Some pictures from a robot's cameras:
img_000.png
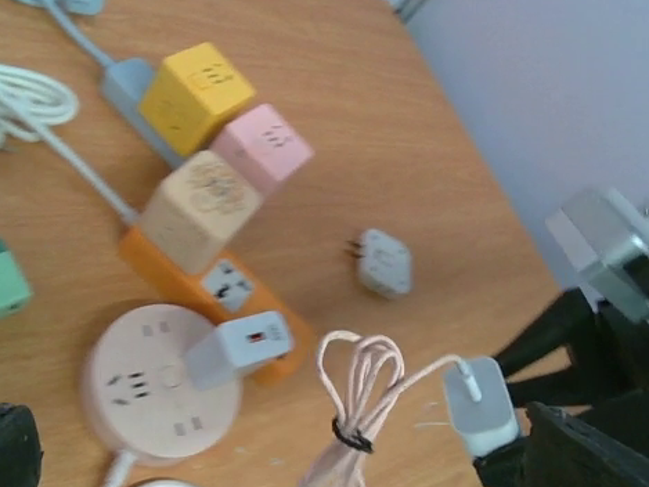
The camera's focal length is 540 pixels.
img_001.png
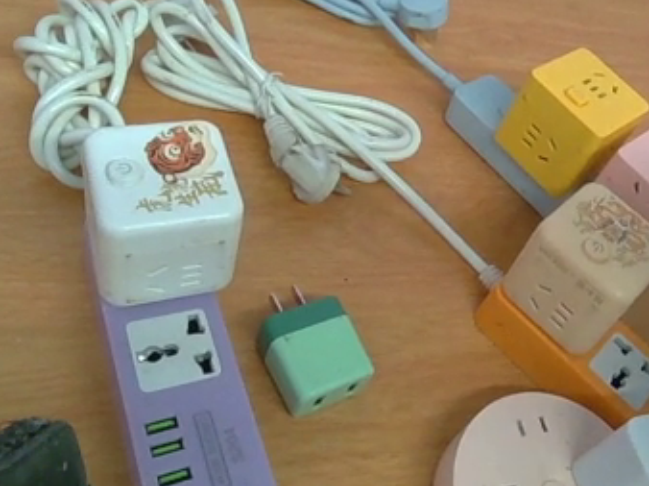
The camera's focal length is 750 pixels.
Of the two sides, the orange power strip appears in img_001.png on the right.
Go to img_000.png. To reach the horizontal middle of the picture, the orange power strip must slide right.
